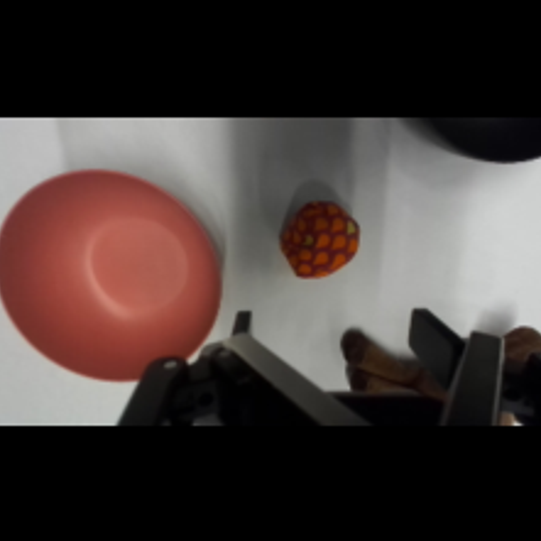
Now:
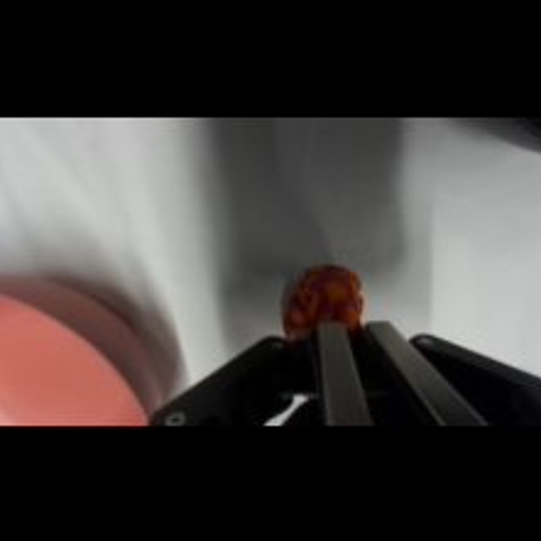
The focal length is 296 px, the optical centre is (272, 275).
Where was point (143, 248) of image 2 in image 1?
[214, 184]
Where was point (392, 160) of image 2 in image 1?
[372, 150]
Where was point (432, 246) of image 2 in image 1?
[390, 207]
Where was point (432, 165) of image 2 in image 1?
[394, 157]
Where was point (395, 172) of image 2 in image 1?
[372, 158]
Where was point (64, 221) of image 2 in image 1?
[168, 160]
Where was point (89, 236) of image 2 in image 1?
[182, 172]
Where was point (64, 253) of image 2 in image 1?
[164, 181]
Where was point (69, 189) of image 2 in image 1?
[176, 141]
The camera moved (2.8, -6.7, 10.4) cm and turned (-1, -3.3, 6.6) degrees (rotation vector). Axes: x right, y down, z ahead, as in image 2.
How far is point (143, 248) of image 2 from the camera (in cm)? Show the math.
Same point in image 1: (214, 184)
Lens distortion: small
With the camera's turn undone = (214, 184) rotated by (1, 3.3, -6.6) degrees = (221, 186)
Parallax in x = 221 − 143 = 78 px
Pixels from centre = 221 − 272 = -51 px
Depth = (focal length × move right − pixels from centre × move ahead) / parallax = (296 × 2.8 − (-51) × 10.4) / 78 = (828.8 − (-530.4)) / 78 = 1359.2 / 78 = 17.4 cm
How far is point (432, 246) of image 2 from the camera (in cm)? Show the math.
Same point in image 1: (390, 207)
Lens distortion: small
With the camera's turn undone = (390, 207) rotated by (1, 3.3, -6.6) degrees = (402, 185)
Parallax in y = 185 − 246 = -61 px
Pixels from centre = 185 − 275 = -90 px
Depth = (focal length × move down − pixels from centre × move ahead) / parallax = (296 × (-6.7) − (-90) × 10.4) / (-61) = (-1983.2 − (-936)) / (-61) = -1047.2 / (-61) = 17.2 cm
